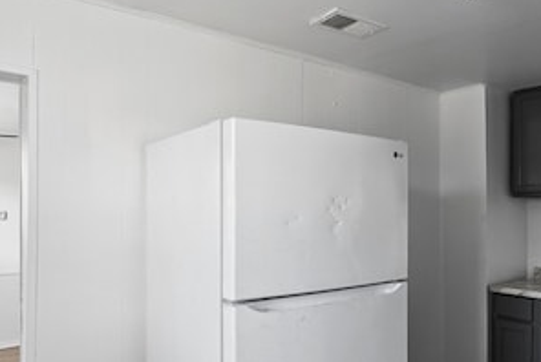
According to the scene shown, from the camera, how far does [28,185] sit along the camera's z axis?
82.8 inches

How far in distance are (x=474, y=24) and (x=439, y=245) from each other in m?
1.69

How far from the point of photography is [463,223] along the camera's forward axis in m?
3.19

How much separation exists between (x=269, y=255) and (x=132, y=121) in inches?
40.3

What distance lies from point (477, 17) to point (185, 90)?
1382 mm

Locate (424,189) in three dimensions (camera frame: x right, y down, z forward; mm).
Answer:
(1100, 58, 3284)

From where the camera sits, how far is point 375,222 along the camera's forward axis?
1.84 m

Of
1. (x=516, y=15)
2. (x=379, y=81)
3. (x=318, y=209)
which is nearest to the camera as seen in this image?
(x=318, y=209)

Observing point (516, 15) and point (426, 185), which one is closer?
point (516, 15)

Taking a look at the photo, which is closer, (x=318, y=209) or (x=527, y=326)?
(x=318, y=209)

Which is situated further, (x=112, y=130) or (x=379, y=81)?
(x=379, y=81)

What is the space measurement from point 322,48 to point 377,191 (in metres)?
1.11

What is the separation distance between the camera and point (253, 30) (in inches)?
96.6

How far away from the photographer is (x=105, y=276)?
2.20 metres

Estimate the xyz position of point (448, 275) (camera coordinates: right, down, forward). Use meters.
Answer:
(1.28, 0.67, 3.27)

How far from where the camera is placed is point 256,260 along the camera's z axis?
1590 mm

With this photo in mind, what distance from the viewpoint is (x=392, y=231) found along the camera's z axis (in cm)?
189

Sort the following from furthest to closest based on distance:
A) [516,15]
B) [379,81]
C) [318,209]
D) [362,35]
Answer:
[379,81], [362,35], [516,15], [318,209]

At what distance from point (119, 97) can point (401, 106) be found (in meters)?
1.76

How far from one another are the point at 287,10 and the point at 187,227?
103 centimetres

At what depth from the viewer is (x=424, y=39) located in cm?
239

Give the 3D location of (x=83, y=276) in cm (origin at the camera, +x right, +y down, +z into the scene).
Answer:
(-71, 39, 217)

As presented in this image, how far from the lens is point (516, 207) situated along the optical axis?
3266 millimetres
